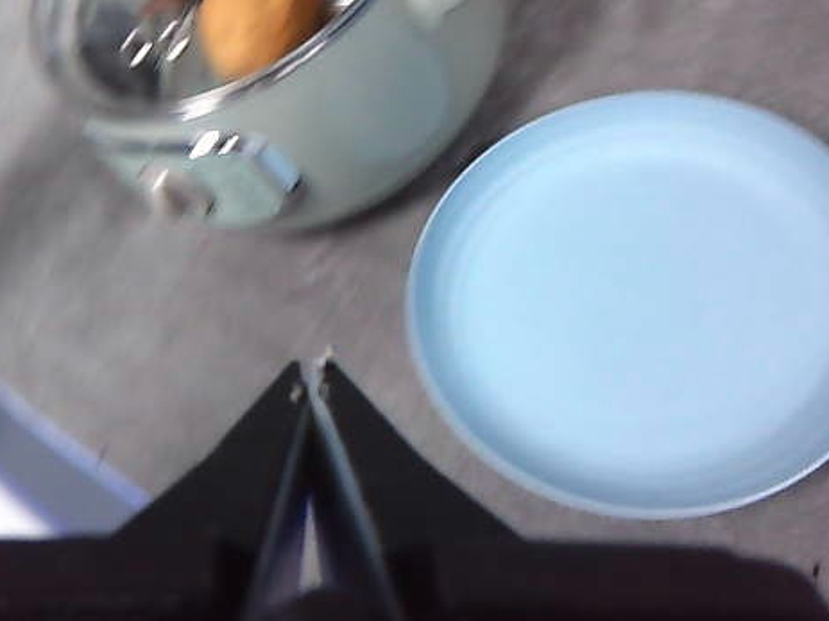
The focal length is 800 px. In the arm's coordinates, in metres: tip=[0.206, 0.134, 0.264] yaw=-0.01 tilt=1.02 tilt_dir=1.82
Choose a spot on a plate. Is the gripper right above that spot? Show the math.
Plate: pixel (641, 274)
Going straight down, the gripper lands at: (545, 616)
Gap right in the image ≈ 0.068 m
Gap up in the image ≈ 0.138 m
Image right, in the arm's axes = (cos(yaw), sin(yaw)) = (cos(-0.01), sin(-0.01)) = (1.000, -0.010)
Image up, in the arm's axes = (-sin(yaw), cos(yaw)) = (0.010, 1.000)
Move = gap right * image right + gap up * image up = 0.068 * (1.000, -0.010) + 0.138 * (0.010, 1.000) = (0.069, 0.137) m
New position = tip + move = (0.206, 0.134) + (0.069, 0.137) = (0.275, 0.271) m
Distance to move = sqrt(0.069^2 + 0.137^2) = 0.153 m
Lined up (within 0.02 m)? 0.153 >= 0.02, so no
